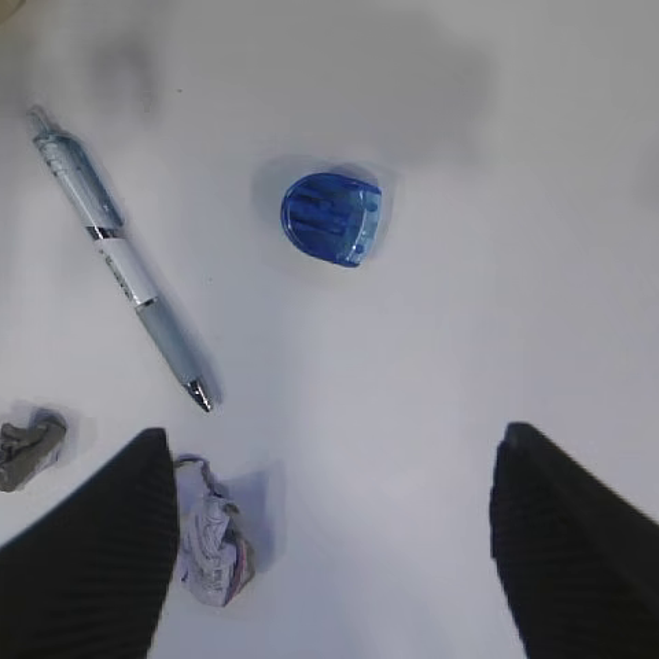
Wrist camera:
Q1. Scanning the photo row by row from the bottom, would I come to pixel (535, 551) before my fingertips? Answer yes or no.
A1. Yes.

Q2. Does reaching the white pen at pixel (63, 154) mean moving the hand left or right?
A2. Going by the photo, left.

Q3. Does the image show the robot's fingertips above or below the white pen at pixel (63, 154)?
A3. The robot's fingertips appear below the white pen at pixel (63, 154) in the image.

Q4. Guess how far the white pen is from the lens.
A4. It's 28.8 centimeters away.

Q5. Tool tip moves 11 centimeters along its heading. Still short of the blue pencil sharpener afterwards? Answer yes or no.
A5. Yes

